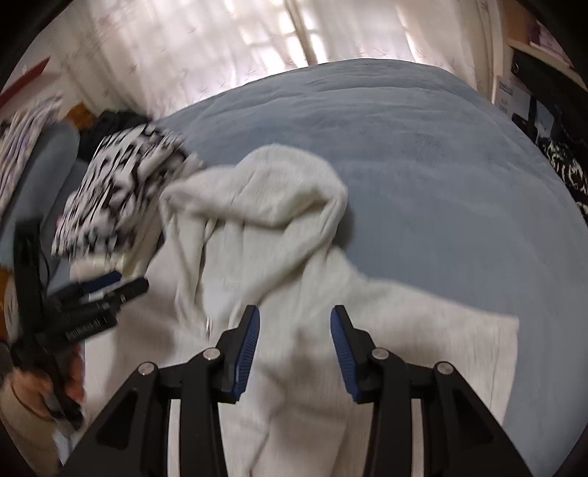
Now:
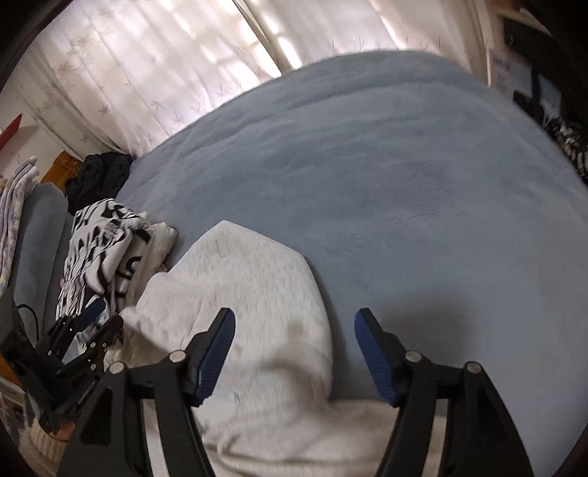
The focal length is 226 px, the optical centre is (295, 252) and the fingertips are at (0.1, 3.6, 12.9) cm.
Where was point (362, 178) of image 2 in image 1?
[378, 137]
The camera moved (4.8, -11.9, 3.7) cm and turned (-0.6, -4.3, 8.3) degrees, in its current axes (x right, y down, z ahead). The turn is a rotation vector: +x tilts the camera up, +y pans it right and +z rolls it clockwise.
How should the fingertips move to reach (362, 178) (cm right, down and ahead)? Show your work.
Match in image 1: (378, 137)
Lens distortion: too large to triangulate
Depth ≈ 27.2 cm
Right of the camera ≈ 8.8 cm
Down from the camera ≈ -9.6 cm
From the fingertips = (right, down, depth) - fingertips = (8.8, -9.6, 27.2) - (0.1, 3.6, 12.9) = (8.7, -13.2, 14.3) cm
Between the fingers? no
